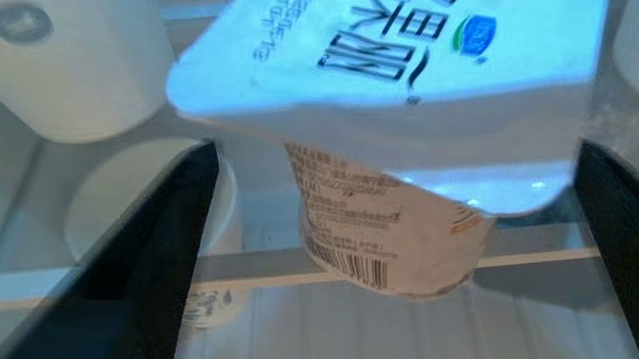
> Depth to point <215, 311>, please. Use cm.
Roughly 27.5 centimetres.
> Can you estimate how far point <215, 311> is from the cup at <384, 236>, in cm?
Roughly 19.8 centimetres.
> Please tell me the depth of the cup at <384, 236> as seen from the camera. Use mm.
102 millimetres, roughly.
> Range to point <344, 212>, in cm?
Somewhere near 10.0 centimetres.
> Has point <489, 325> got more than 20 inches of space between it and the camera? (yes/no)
No
